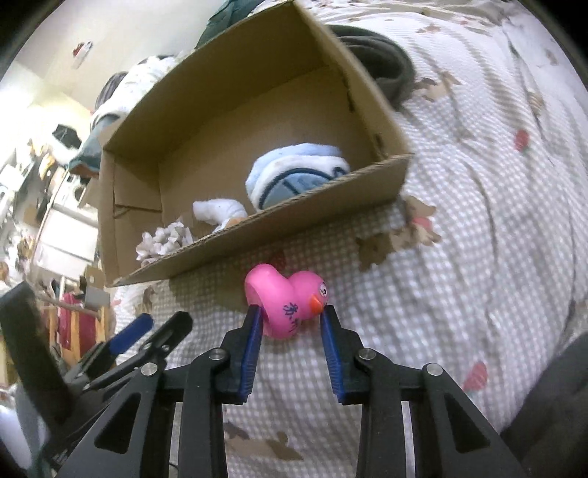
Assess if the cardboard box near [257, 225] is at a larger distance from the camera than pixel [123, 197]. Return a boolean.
false

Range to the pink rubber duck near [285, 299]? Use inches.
4.7 in

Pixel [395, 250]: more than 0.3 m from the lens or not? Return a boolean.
false

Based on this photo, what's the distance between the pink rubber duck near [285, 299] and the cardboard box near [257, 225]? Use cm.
4.3 cm

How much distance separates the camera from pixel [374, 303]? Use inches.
5.2 in

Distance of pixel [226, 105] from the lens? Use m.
0.220 m

